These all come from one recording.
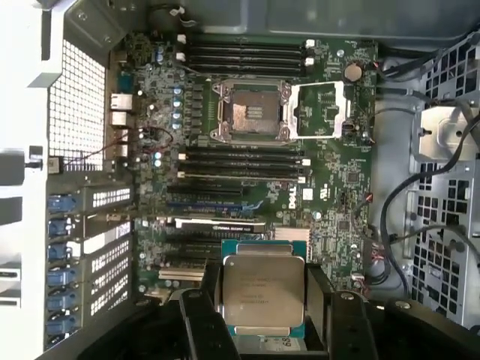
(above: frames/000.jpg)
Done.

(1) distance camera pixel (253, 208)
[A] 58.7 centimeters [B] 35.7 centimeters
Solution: [B] 35.7 centimeters
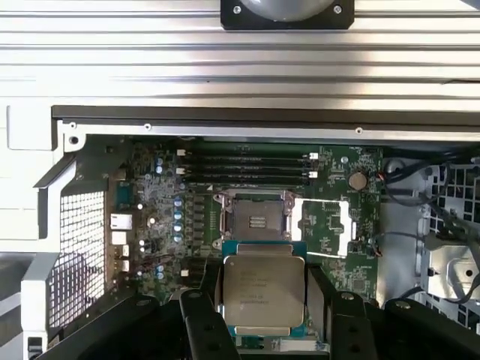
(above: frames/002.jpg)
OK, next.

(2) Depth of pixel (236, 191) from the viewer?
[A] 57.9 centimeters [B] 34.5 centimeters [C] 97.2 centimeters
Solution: [B] 34.5 centimeters
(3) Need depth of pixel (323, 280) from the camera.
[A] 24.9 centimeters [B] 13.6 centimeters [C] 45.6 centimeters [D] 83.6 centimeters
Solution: [B] 13.6 centimeters
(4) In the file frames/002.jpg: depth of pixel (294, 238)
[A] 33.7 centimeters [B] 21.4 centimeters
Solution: [A] 33.7 centimeters
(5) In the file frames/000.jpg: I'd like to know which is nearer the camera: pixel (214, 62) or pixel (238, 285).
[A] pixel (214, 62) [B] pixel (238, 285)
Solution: [B] pixel (238, 285)
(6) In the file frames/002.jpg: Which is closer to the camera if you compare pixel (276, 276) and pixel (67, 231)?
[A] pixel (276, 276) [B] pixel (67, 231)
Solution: [A] pixel (276, 276)
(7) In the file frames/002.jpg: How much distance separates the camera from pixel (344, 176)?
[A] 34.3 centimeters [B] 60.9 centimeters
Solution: [A] 34.3 centimeters
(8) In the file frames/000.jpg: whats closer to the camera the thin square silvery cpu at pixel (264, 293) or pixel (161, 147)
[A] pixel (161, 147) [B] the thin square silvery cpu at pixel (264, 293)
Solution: [B] the thin square silvery cpu at pixel (264, 293)
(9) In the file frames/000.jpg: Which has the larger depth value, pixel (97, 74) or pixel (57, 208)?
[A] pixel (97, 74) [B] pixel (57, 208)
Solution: [A] pixel (97, 74)
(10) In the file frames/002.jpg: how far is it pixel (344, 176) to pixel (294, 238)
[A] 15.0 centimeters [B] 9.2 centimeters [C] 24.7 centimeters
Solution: [B] 9.2 centimeters
